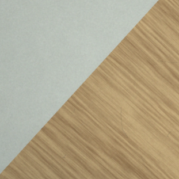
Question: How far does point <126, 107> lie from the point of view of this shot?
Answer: Somewhere near 233 millimeters.

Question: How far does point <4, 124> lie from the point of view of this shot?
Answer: Somewhere near 247 millimeters.

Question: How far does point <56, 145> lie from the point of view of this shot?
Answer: Somewhere near 241 millimeters.

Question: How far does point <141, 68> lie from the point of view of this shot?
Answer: Somewhere near 231 millimeters.

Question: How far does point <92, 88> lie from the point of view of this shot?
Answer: Somewhere near 237 millimeters.

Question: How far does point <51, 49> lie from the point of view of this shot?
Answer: Somewhere near 242 millimeters.

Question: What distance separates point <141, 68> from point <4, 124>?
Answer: It's about 122 millimeters.

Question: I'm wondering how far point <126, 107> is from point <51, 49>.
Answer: 79 millimeters or so.

